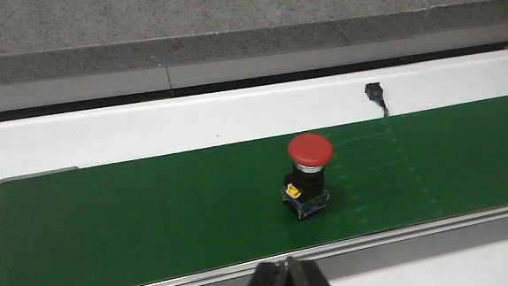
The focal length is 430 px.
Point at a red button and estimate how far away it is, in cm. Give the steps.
Pixel: (310, 150)
Edges: (289, 142), (331, 156)
Size in pixels = sqrt((331 - 289)^2 + (156 - 142)^2) = 44 px
Physical size ≈ 3.6 cm
Distance from the camera = focal length * physical size / size in pixels = 430 * 3.6 / 44 = 35.2 cm
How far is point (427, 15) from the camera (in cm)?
61.3
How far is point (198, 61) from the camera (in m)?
0.590
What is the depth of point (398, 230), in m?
0.402
